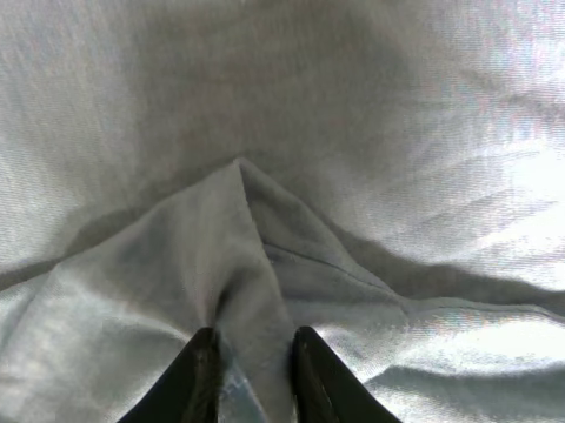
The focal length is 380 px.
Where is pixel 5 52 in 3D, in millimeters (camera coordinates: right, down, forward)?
(-79, -46, 103)

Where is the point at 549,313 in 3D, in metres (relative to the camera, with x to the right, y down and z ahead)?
(0.086, 0.033, 0.128)

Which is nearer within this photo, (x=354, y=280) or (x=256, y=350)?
(x=256, y=350)

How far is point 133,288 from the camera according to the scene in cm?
11.1

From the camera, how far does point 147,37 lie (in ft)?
0.34

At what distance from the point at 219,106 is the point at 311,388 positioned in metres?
0.08

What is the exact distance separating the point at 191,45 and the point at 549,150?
109 millimetres

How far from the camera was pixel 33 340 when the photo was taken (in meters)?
0.12

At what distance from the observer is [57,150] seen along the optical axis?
0.360 feet

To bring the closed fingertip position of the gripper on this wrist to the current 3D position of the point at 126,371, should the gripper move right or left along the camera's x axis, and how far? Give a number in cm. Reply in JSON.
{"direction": "left", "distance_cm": 4.2}

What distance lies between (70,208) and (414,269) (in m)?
0.11

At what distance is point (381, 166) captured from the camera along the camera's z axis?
0.12 metres

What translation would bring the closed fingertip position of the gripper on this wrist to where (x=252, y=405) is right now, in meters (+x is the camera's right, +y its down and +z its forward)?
(0.001, 0.010, -0.009)

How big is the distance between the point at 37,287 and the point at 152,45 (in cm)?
8.2

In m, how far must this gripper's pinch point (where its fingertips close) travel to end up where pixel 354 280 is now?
0.04

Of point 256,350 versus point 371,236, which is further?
point 371,236

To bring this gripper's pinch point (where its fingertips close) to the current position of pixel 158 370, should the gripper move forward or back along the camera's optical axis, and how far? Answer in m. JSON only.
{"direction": "forward", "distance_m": 0.023}

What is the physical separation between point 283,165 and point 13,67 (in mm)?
83

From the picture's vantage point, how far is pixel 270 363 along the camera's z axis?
0.09 m

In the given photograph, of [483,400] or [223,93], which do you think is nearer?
[223,93]

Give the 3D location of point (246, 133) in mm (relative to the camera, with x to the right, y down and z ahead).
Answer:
(-11, -23, 112)

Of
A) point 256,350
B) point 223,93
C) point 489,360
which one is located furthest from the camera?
point 489,360

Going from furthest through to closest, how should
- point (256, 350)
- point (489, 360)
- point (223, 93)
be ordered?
point (489, 360), point (223, 93), point (256, 350)

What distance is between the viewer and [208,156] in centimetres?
11.3

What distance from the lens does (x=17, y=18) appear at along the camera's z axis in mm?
101

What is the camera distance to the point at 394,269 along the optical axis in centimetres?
12.5

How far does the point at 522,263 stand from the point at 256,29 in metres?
0.11
